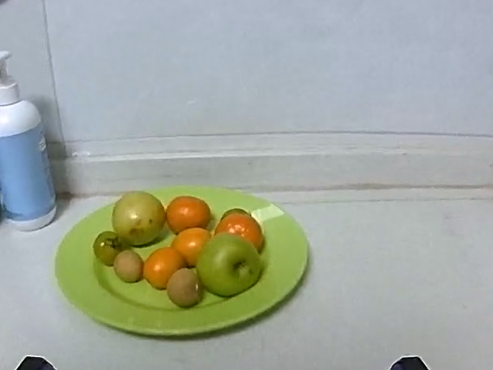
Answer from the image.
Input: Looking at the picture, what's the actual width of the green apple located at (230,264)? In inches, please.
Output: 1.9
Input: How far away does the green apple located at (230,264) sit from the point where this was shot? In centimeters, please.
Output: 37.7
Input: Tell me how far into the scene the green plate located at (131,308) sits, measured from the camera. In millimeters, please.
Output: 380
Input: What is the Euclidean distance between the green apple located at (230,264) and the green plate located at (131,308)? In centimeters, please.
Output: 8.4
